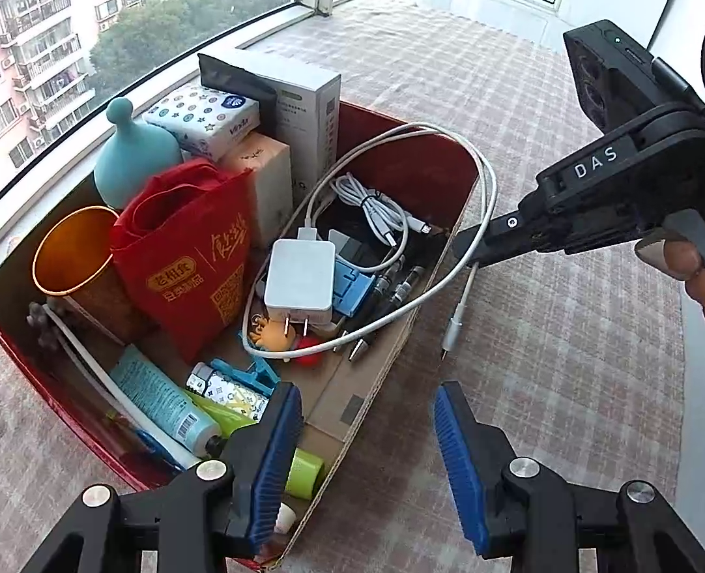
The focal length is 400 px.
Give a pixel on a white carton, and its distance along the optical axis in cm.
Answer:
(303,113), 27.1 cm

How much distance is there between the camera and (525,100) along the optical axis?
20.37 inches

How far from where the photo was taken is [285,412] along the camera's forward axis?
0.328ft

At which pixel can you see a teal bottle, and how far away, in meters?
(134,158), 0.208 meters

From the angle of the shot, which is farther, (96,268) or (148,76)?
(148,76)

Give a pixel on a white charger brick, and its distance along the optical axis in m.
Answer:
[298,276], 0.262 m

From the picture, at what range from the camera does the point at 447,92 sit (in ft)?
1.634

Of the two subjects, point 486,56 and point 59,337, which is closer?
point 59,337

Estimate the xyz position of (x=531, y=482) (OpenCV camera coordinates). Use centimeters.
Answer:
(3.5, 3.9, 6.7)

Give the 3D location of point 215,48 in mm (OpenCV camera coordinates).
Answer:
(-213, -362, 507)

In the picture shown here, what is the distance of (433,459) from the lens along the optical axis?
237mm

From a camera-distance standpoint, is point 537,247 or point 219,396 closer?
point 537,247

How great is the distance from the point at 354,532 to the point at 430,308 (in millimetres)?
172

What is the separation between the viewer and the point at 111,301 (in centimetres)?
21.7

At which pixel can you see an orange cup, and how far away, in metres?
[72,256], 0.225 metres

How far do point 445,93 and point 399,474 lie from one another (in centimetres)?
47.7

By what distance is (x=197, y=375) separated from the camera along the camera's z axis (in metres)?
0.245

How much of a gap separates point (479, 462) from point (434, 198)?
0.274m

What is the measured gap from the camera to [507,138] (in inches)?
17.61

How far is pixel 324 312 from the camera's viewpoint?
255 mm

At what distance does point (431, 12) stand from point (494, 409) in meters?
0.842

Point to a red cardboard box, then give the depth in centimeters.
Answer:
(427,171), 30.8 centimeters

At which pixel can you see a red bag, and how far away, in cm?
(193, 249), 22.3 cm
